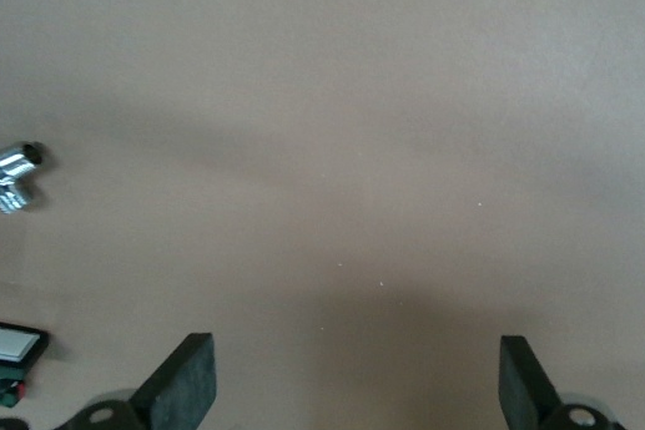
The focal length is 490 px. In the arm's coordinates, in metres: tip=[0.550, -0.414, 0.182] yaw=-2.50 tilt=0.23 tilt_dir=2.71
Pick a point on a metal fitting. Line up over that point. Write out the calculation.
Metal fitting: pixel (13, 162)
Going straight down, the gripper lands at: (342, 193)
Error right in the picture ≈ -0.203 m
Error up in the picture ≈ 0.036 m
Picture right, in the arm's axes = (cos(yaw), sin(yaw)) = (cos(-2.50), sin(-2.50)) = (-0.801, -0.598)
Picture up, in the arm's axes = (-sin(yaw), cos(yaw)) = (0.598, -0.801)
Move = error right × picture right + error up × picture up = -0.203 × (-0.801, -0.598) + 0.036 × (0.598, -0.801) = (0.184, 0.093) m
Target = tip + move = (0.550, -0.414) + (0.184, 0.093) = (0.734, -0.321) m
Distance to move = √(0.184² + 0.093²) = 0.206 m
Already lined up (within 0.02 m)? 0.206 ≥ 0.02, so no
